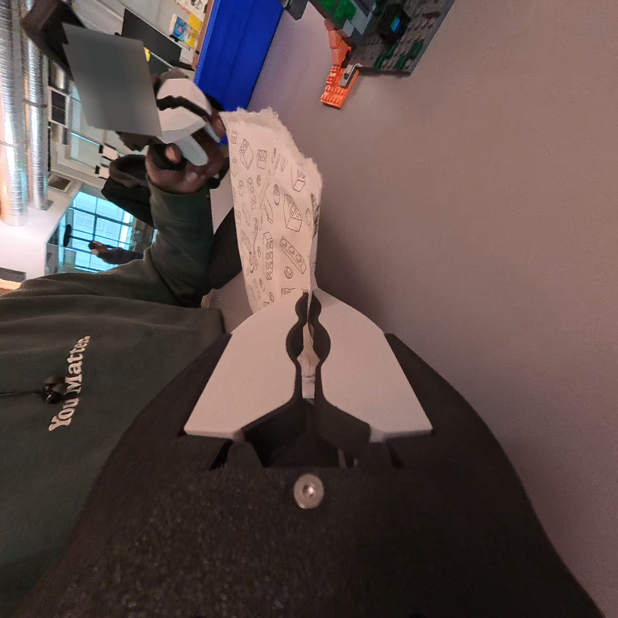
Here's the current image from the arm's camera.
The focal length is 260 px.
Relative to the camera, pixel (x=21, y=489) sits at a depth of 231 millimetres.
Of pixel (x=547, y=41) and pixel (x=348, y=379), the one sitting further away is pixel (x=547, y=41).
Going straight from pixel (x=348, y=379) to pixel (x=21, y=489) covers 339 millimetres.
